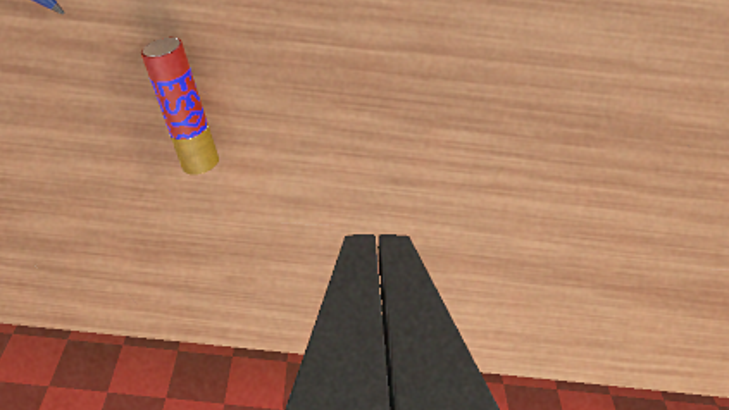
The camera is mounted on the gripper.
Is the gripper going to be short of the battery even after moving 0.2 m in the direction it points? No.
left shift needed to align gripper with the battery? Yes.
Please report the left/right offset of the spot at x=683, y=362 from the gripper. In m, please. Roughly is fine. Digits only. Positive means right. 0.15
